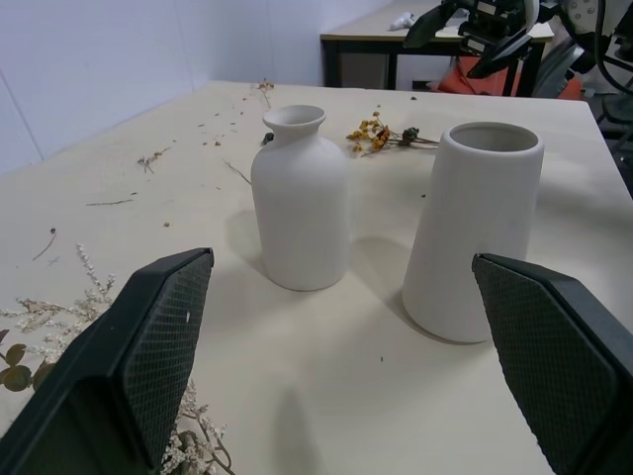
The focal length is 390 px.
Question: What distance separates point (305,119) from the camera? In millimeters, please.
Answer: 287 mm.

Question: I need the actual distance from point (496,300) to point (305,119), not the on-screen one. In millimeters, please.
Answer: 227 mm.

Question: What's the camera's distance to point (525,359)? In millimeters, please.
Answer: 78 mm.

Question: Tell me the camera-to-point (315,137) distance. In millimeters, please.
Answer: 272 mm.

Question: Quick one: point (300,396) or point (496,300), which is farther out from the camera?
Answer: Point (300,396).

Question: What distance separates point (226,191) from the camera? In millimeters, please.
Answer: 479 mm.

